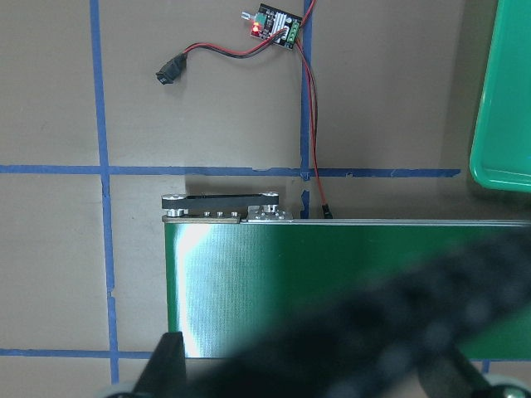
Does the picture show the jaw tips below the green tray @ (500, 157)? yes
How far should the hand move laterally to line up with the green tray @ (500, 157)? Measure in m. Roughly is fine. right 0.26 m
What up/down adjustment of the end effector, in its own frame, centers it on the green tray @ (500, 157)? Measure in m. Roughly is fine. up 0.08 m
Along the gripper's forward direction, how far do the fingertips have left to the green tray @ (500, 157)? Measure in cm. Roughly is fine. 30 cm
